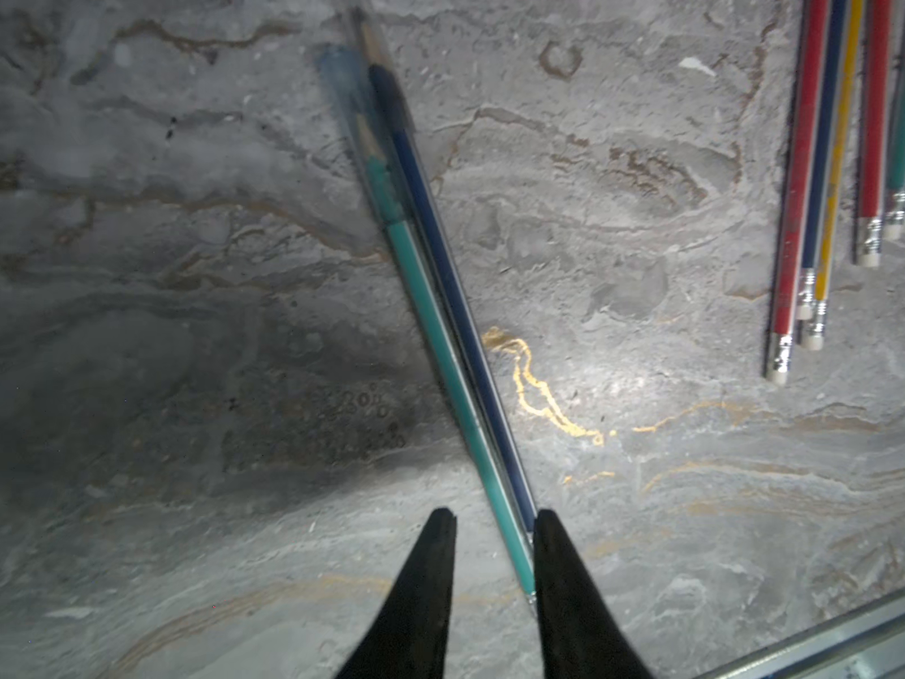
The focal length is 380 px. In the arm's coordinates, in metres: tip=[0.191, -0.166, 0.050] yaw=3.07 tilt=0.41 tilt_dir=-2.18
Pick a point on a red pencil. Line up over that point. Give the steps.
Red pencil: pixel (812, 38)
Going straight down, the gripper lands at: (471, 459)
Offset right in the picture ≈ 0.128 m
Offset up in the picture ≈ 0.143 m
Picture right, in the arm's axes = (cos(yaw), sin(yaw)) = (cos(3.07), sin(3.07)) = (-0.997, 0.072)
Picture up, in the arm's axes = (-sin(yaw), cos(yaw)) = (-0.072, -0.997)
Move = offset right × picture right + offset up × picture up = 0.128 × (-0.997, 0.072) + 0.143 × (-0.072, -0.997) = (-0.138, -0.133) m
Target = tip + move = (0.191, -0.166) + (-0.138, -0.133) = (0.053, -0.299) m
Length of the move = √((-0.138)² + (-0.133)²) = 0.192 m
Lined up to begin with (within 0.02 m)? 0.192 ≥ 0.02, so no
